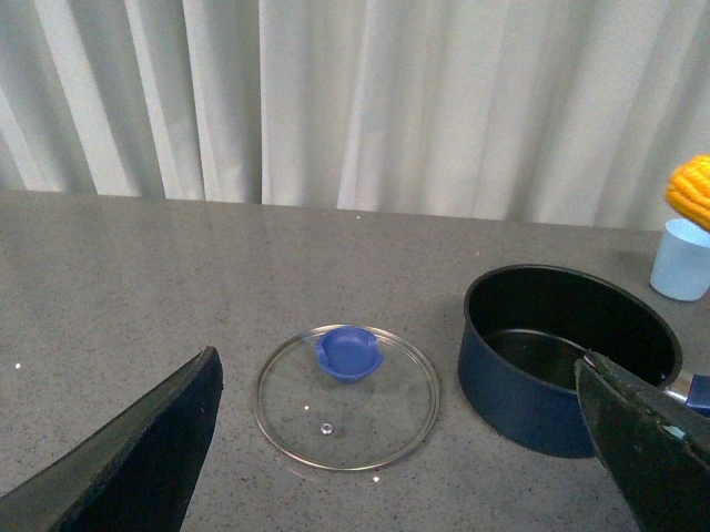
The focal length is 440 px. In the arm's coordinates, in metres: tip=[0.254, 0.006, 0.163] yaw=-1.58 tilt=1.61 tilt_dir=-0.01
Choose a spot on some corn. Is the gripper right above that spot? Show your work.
Corn: pixel (691, 193)
Going straight down, the gripper lands: below the picture
Gap right in the picture ≈ 0.252 m
Gap up in the picture ≈ 0.246 m
Picture right, in the arm's axes = (cos(yaw), sin(yaw)) = (cos(-1.58), sin(-1.58)) = (-0.009, -1.000)
Picture up, in the arm's axes = (-sin(yaw), cos(yaw)) = (1.000, -0.009)
Move = gap right × picture right + gap up × picture up = 0.252 × (-0.009, -1.000) + 0.246 × (1.000, -0.009) = (0.244, -0.254) m
New position = tip + move = (0.254, 0.006) + (0.244, -0.254) = (0.498, -0.248) m
Distance to move = √(0.244² + (-0.254)²) = 0.352 m
Lined up (within 0.02 m)? 0.352 ≥ 0.02, so no
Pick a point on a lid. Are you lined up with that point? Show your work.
Lid: pixel (334, 423)
Going straight down, the gripper lands: below the picture
Gap right in the picture ≈ -0.019 m
Gap up in the picture ≈ 0.195 m
Picture right, in the arm's axes = (cos(yaw), sin(yaw)) = (cos(-1.58), sin(-1.58)) = (-0.009, -1.000)
Picture up, in the arm's axes = (-sin(yaw), cos(yaw)) = (1.000, -0.009)
Move = gap right × picture right + gap up × picture up = -0.019 × (-0.009, -1.000) + 0.195 × (1.000, -0.009) = (0.195, 0.017) m
New position = tip + move = (0.254, 0.006) + (0.195, 0.017) = (0.449, 0.023) m
Distance to move = √(0.195² + 0.017²) = 0.196 m
Lined up (within 0.02 m)? 0.196 ≥ 0.02, so no
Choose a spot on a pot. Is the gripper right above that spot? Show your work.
Pot: pixel (536, 318)
Going straight down, the gripper lands: below the picture
Gap right in the picture ≈ 0.191 m
Gap up in the picture ≈ 0.312 m
Picture right, in the arm's axes = (cos(yaw), sin(yaw)) = (cos(-1.58), sin(-1.58)) = (-0.009, -1.000)
Picture up, in the arm's axes = (-sin(yaw), cos(yaw)) = (1.000, -0.009)
Move = gap right × picture right + gap up × picture up = 0.191 × (-0.009, -1.000) + 0.312 × (1.000, -0.009) = (0.310, -0.194) m
New position = tip + move = (0.254, 0.006) + (0.310, -0.194) = (0.564, -0.188) m
Distance to move = √(0.310² + (-0.194)²) = 0.366 m
Lined up (within 0.02 m)? 0.366 ≥ 0.02, so no
